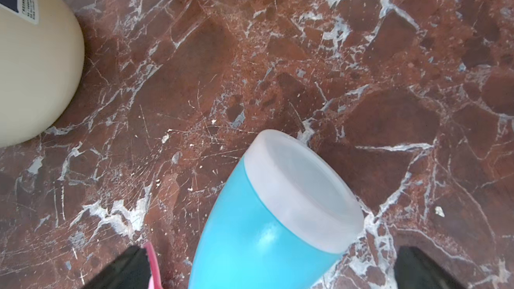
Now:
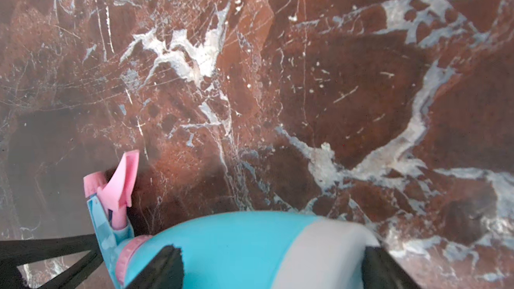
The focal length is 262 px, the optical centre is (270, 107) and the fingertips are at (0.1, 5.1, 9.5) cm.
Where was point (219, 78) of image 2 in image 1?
[145, 230]
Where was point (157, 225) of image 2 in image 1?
out of view
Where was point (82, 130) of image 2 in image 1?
out of view
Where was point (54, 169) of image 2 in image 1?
out of view
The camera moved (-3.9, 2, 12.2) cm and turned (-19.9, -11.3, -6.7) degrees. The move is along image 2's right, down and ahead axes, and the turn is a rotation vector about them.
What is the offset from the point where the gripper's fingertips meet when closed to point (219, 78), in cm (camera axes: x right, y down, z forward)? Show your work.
Same point in image 1: (145, 230)
Lens distortion: small, but non-square pixels can throw off triangulation
Depth ~ 16.1 cm
Right of the camera = (x - centre x) * depth / focal length = (219 - 270) * 16.1 / 262 = -3.1 cm
Down from the camera = (y - centre y) * depth / focal length = (78 - 107) * 16.1 / 262 = -1.8 cm
From the fingertips = (right, down, depth) - fingertips = (-3.1, -1.8, 16.1) - (0.1, 5.1, 9.5) = (-3.2, -6.9, 6.6) cm
Would the fingertips close on that exact spot? no
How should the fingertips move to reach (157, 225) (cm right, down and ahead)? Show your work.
Same point in image 1: out of view, so can't triangulate
Depth ~ 19.2 cm
Right of the camera ~ -8.3 cm
Down from the camera ~ 8.1 cm
From the fingertips = (right, down, depth) - fingertips = (-8.3, 8.1, 19.2) - (0.1, 5.1, 9.5) = (-8.4, 3.0, 9.7) cm
Would the fingertips close on that exact spot? no
